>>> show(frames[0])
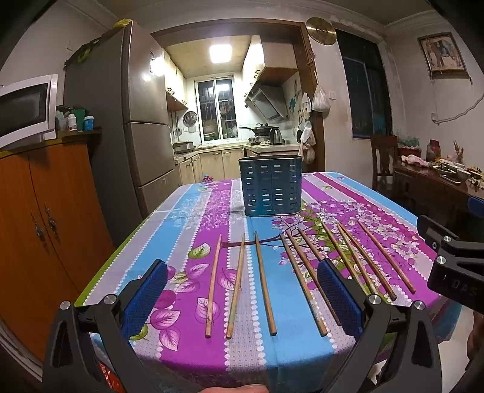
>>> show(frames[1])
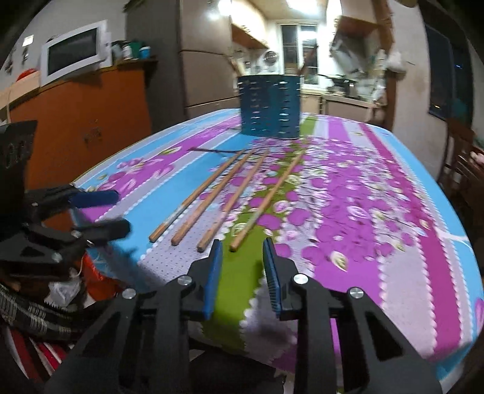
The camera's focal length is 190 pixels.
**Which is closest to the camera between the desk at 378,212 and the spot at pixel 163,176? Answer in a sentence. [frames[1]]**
The desk at 378,212 is in front.

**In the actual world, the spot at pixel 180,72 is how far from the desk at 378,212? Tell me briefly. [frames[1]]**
About 43.6 in.

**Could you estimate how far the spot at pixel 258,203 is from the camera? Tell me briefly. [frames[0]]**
About 18.0 in.

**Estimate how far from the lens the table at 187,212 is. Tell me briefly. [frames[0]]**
21.8 in or so.

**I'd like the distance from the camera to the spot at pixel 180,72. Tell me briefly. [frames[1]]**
Roughly 32.3 in from the viewpoint.

